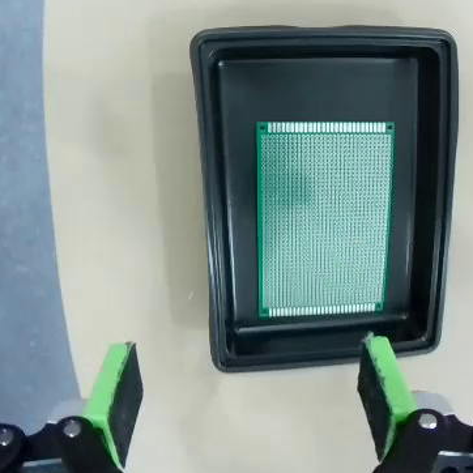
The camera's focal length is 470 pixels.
estimated width of the BCB located at column 327, row 220:
7.9 centimeters.
